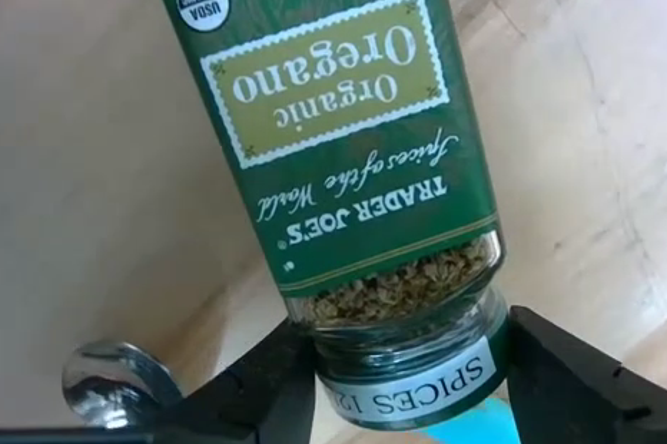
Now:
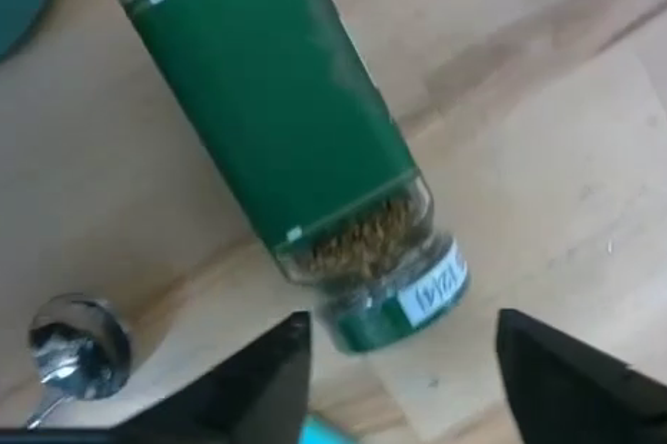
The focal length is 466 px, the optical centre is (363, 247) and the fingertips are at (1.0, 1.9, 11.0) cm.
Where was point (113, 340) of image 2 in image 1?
[156, 386]
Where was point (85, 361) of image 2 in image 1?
[134, 411]
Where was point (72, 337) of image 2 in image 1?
[110, 389]
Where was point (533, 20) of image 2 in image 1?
out of view
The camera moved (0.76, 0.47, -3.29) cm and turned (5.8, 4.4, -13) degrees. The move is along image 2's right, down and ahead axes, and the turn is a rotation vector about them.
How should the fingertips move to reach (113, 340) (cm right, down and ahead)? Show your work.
In image 1: (156, 386)
Lens distortion: small
Without the rotation = (156, 386) rotated by (-5.8, -4.4, 13) degrees = (70, 387)
Disparity in y = 387 - 340 = 47 px
Pixels from centre = 387 - 247 = 140 px
Depth = (focal length * move down - pixels from centre * move ahead) / disparity = (466 * 0.47 - 140 * (-3.29)) / 47 = (219.02 - (-460.6)) / 47 = 679.62 / 47 = 14.5 cm
Right of the camera = (x - centre x) * depth / focal length = (113 - 363) * 14.5 / 466 = -7.8 cm
Down from the camera = (y - centre y) * depth / focal length = (340 - 247) * 14.5 / 466 = 2.9 cm
Offset = (right, down, depth) - fingertips = (-7.8, 2.9, 14.5) - (1.0, 1.9, 11.0) = (-8.8, 1.0, 3.5) cm
If I closed now, would that point be between the fingertips? no
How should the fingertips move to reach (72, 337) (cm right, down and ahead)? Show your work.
In image 1: (110, 389)
Lens distortion: small
Without the rotation = (110, 389) rotated by (-5.8, -4.4, 13) degrees = (19, 380)
Disparity in x = 19 - 72 = -53 px
Pixels from centre = 19 - 363 = -344 px
Depth = (focal length * move right - pixels from centre * move ahead) / disparity = (466 * 0.76 - (-344) * (-3.29)) / (-53) = (354.16 - 1131.76) / (-53) = -777.6 / (-53) = 14.7 cm
Right of the camera = (x - centre x) * depth / focal length = (72 - 363) * 14.7 / 466 = -9.2 cm
Down from the camera = (y - centre y) * depth / focal length = (337 - 247) * 14.7 / 466 = 2.8 cm
Offset = (right, down, depth) - fingertips = (-9.2, 2.8, 14.7) - (1.0, 1.9, 11.0) = (-10.2, 0.9, 3.7) cm
If I closed now, would that point be between the fingertips? no
